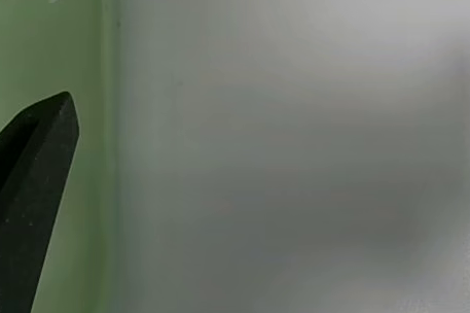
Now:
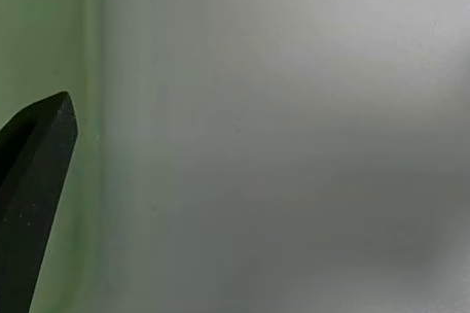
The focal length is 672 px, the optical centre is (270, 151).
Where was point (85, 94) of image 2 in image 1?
[102, 123]
